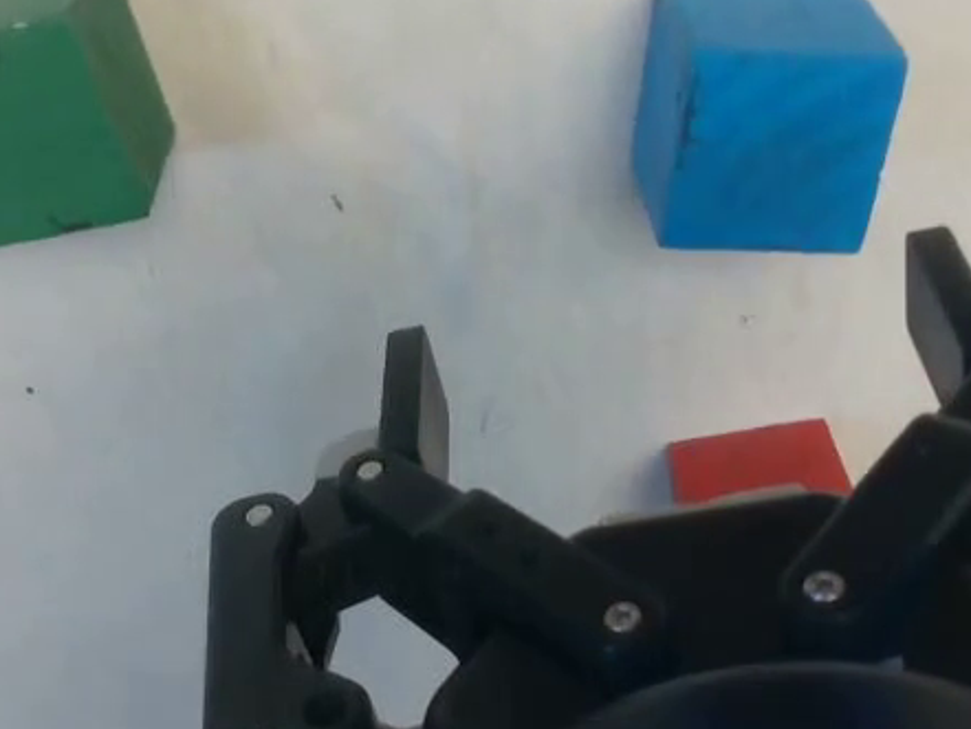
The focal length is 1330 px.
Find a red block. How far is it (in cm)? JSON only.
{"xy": [758, 461], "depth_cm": 40.7}
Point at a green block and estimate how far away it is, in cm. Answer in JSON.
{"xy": [14, 98], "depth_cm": 29.6}
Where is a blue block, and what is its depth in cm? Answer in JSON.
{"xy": [767, 111], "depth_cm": 29.9}
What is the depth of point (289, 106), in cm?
34.9
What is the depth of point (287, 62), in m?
0.342
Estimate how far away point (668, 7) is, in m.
0.319
